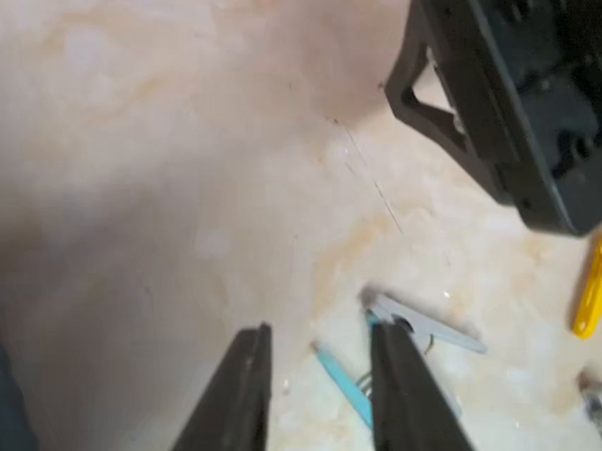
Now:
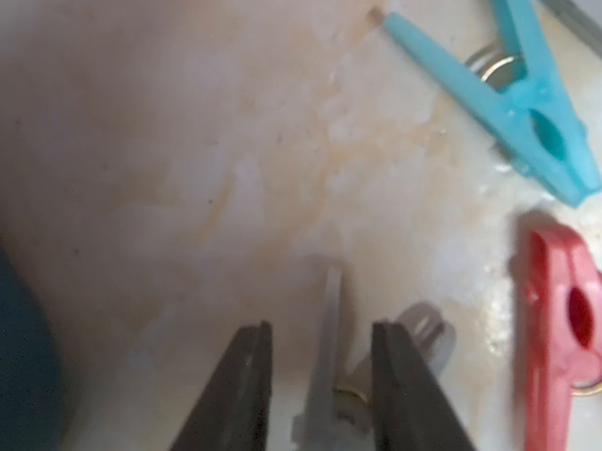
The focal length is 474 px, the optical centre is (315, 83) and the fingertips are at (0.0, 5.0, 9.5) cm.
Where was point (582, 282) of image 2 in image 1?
out of view
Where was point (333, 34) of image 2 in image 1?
[287, 356]
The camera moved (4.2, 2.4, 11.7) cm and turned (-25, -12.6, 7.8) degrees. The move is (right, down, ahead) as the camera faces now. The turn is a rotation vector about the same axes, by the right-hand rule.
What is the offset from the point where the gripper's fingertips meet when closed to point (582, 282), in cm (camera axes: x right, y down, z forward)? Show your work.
Match in image 1: out of view, so can't triangulate
Depth by eye ≈ 10.3 cm
Right of the camera ≈ 5.8 cm
Down from the camera ≈ 4.1 cm
Offset = (right, down, depth) - fingertips = (5.8, 4.1, 10.3) - (0.0, 5.0, 9.5) = (5.8, -0.9, 0.8) cm
Between the fingers? no
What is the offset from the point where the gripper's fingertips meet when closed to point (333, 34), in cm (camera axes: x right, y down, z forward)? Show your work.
Match in image 1: (287, 356)
Lens distortion: small, but non-square pixels can throw off triangulation
Depth by eye ≈ 11.8 cm
Right of the camera = (x - centre x) * depth / focal length = (333 - 315) * 11.8 / 474 = 0.4 cm
Down from the camera = (y - centre y) * depth / focal length = (34 - 83) * 11.8 / 474 = -1.2 cm
Offset = (right, down, depth) - fingertips = (0.4, -1.2, 11.8) - (0.0, 5.0, 9.5) = (0.4, -6.2, 2.3) cm
Between the fingers? no
